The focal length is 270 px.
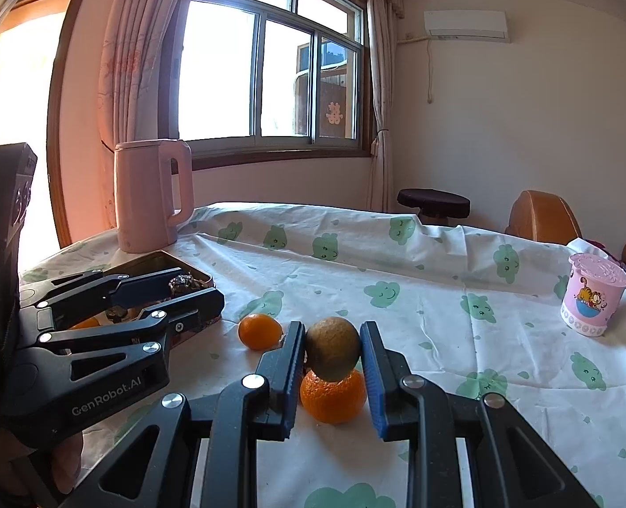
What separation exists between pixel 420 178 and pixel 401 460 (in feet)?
8.35

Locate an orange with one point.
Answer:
[333, 399]

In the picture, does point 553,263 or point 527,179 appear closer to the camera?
point 553,263

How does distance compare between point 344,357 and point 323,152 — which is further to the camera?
point 323,152

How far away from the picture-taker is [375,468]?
127 mm

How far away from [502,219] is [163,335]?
2.53 m

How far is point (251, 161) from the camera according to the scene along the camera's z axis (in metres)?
1.44

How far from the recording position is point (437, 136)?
6.945ft

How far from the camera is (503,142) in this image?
5.688ft

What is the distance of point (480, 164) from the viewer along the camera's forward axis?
1.94 metres

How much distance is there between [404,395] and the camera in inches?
2.75

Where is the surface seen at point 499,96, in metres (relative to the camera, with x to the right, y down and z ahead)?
(1.556, -1.363, 1.606)

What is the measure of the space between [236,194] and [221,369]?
133.8 cm

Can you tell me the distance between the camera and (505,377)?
7.01 inches

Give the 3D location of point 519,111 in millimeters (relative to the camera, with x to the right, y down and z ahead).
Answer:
(1698, -1216, 1537)

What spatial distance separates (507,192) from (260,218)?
7.403 feet

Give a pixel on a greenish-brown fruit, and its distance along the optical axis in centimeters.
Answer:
(332,348), 10.7 centimeters

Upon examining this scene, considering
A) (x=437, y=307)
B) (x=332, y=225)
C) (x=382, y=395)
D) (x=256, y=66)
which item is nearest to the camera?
(x=382, y=395)

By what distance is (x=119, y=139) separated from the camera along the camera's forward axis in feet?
2.61
